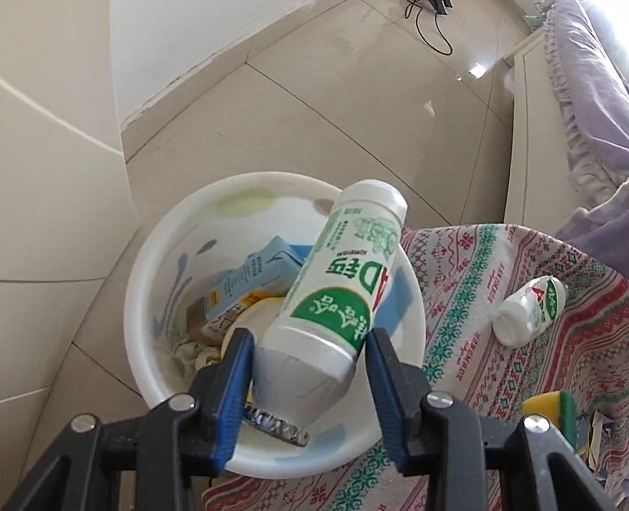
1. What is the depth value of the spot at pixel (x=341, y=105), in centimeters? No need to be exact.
66 cm.
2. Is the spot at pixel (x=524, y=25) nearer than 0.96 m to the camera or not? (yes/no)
No.
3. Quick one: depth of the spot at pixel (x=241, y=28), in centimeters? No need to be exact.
49 cm.
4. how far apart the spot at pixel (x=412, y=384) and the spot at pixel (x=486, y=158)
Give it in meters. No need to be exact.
0.94 m.
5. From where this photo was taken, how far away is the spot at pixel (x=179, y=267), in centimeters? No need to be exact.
23 cm.
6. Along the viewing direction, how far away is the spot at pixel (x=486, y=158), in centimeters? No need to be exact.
84 cm.
